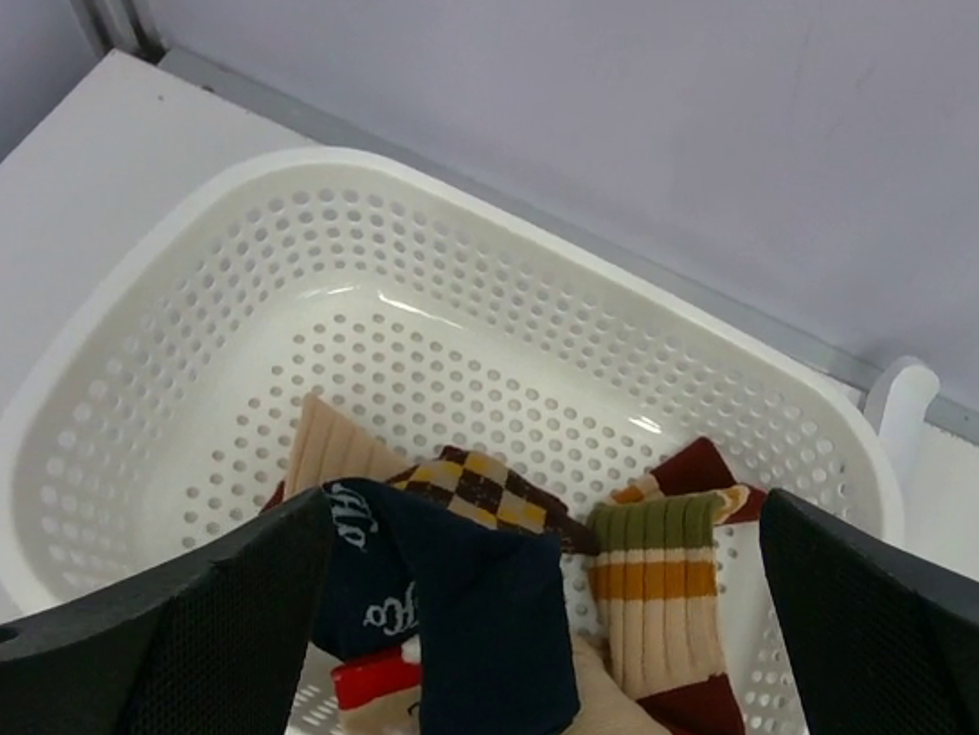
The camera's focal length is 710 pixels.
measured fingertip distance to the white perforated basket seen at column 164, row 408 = 10.3 in
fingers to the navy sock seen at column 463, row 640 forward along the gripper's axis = 0.8 in
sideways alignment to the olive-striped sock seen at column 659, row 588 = right by 1.9 in
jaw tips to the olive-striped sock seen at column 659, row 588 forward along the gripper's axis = 2.7 in
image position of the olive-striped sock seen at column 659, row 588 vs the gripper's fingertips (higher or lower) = lower
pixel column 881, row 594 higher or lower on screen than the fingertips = lower
